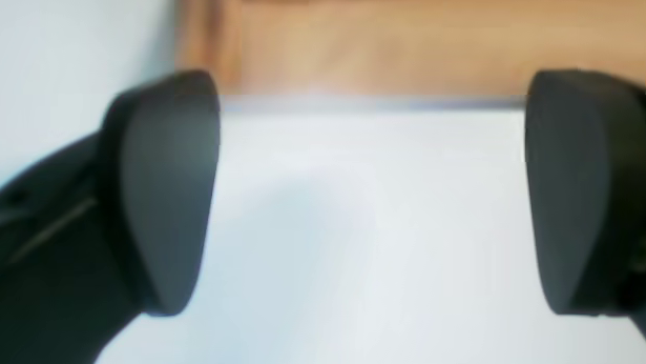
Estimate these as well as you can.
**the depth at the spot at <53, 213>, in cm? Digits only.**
7.6

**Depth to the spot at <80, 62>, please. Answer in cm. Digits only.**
15.1

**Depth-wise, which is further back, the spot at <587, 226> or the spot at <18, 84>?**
spot at <18, 84>

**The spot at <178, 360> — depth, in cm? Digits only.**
14.9

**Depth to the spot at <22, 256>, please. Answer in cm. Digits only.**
7.1

